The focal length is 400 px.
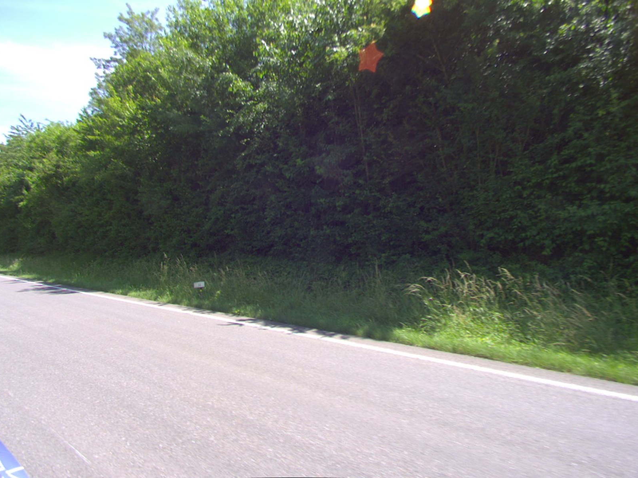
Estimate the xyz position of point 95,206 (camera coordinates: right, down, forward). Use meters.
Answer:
(-13.26, -1.89, 22.96)

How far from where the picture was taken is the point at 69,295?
12.3 metres

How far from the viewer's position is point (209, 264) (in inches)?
646

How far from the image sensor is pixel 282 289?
11.4 meters

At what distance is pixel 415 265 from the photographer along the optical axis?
10831mm

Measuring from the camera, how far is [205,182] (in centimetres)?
1762

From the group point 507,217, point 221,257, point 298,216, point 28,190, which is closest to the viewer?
point 507,217

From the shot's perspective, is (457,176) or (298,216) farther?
(298,216)

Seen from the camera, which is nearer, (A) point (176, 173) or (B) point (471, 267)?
(B) point (471, 267)

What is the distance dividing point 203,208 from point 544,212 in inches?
499

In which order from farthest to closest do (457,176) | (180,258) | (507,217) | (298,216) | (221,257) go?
(180,258) → (221,257) → (298,216) → (457,176) → (507,217)

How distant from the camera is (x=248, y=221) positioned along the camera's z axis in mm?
14235

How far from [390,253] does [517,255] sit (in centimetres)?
351

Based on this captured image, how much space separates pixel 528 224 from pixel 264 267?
820cm

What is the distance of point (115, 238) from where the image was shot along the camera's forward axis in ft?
70.8

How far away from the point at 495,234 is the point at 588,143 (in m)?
3.32

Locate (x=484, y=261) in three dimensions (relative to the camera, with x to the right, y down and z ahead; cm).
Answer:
(421, 55, 1040)

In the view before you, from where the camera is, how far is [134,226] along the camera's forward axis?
20.6 metres

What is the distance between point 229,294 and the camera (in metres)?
10.3

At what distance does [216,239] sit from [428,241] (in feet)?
29.2

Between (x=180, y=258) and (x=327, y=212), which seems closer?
(x=327, y=212)

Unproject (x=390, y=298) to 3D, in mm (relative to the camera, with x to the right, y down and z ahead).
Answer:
(1741, 1417, 9781)

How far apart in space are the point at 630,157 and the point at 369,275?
6.09 metres
